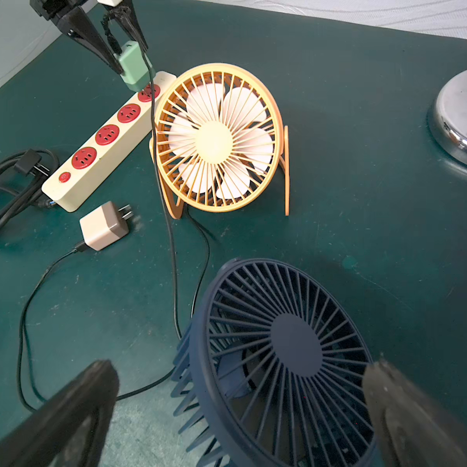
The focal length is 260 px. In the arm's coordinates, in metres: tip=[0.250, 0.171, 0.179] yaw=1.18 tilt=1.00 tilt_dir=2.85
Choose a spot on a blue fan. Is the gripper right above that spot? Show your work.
Blue fan: pixel (281, 355)
Going straight down, the gripper lands at: (250, 383)
Error right in the picture: about 0.018 m
Error up in the picture: about 0.014 m
Picture right, in the arm's axes = (cos(yaw), sin(yaw)) = (cos(1.18), sin(1.18)) = (0.381, 0.925)
Picture up, in the arm's axes = (-sin(yaw), cos(yaw)) = (-0.925, 0.381)
Move = error right * picture right + error up * picture up = 0.018 * (0.381, 0.925) + 0.014 * (-0.925, 0.381) = (-0.006, 0.022) m
New position = tip + move = (0.250, 0.171) + (-0.006, 0.022) = (0.244, 0.193) m
Length of the move = sqrt((-0.006)^2 + 0.022^2) = 0.023 m
Lined up (within 0.02 m)? 0.023 >= 0.02, so no
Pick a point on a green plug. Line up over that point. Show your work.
Green plug: pixel (134, 66)
Going straight down, the gripper lands at: (250, 383)
Error right in the picture: about -0.151 m
Error up in the picture: about 0.353 m
Picture right, in the arm's axes = (cos(yaw), sin(yaw)) = (cos(1.18), sin(1.18)) = (0.381, 0.925)
Picture up, in the arm's axes = (-sin(yaw), cos(yaw)) = (-0.925, 0.381)
Move = error right * picture right + error up * picture up = -0.151 * (0.381, 0.925) + 0.353 * (-0.925, 0.381) = (-0.384, -0.005) m
New position = tip + move = (0.250, 0.171) + (-0.384, -0.005) = (-0.134, 0.166) m
Length of the move = sqrt((-0.384)^2 + (-0.005)^2) = 0.384 m
Lined up before the move (within 0.02 m)? 0.384 >= 0.02, so no
